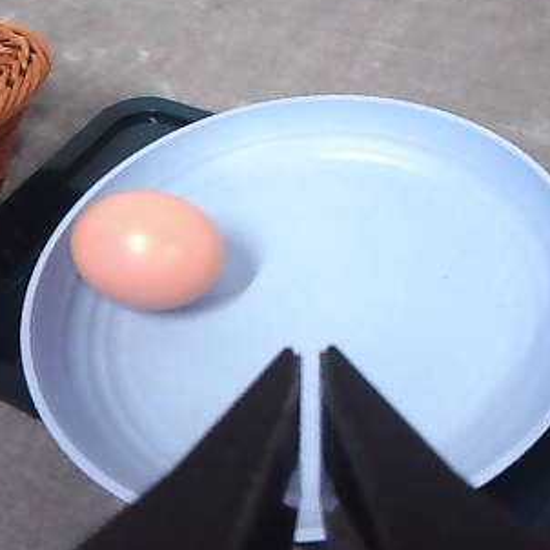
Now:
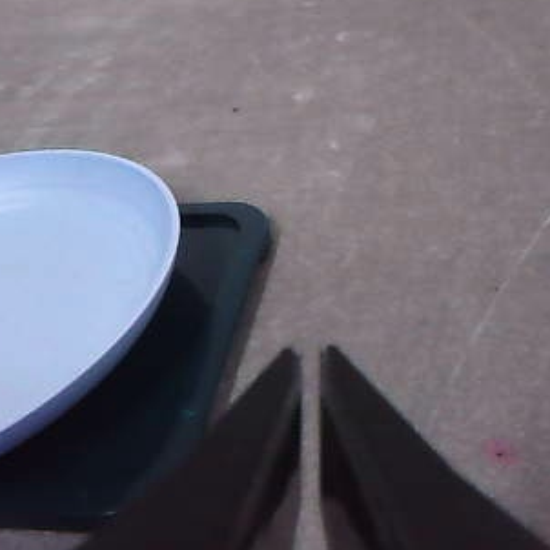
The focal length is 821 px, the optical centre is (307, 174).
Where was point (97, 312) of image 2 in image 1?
[475, 337]
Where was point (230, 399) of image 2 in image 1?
out of view
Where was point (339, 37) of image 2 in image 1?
out of view
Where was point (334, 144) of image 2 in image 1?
out of view
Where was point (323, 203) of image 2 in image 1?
out of view
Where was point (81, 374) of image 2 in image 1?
[501, 465]
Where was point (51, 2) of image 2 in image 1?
out of view
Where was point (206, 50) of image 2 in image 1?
out of view
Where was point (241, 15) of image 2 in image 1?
out of view
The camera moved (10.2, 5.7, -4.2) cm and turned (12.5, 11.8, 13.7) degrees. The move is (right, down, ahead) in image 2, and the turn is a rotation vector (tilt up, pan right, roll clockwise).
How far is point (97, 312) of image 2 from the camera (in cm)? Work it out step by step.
Match in image 1: (475, 337)
Lens distortion: small
Without the rotation = (475, 337) rotated by (-12.5, -11.8, -13.7) degrees = (367, 499)
Disparity in x = 367 - 97 = 270 px
Pixels from centre = 367 - 307 = 60 px
Depth = (focal length * move right - pixels from centre * move ahead) / disparity = (821 * 10.2 - 60 * (-4.2)) / 270 = (8374.2 - (-252)) / 270 = 8626.2 / 270 = 31.9 cm
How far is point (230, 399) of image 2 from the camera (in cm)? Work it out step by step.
Match in image 1: out of view, so can't triangulate
Depth by eye ~ 28.9 cm
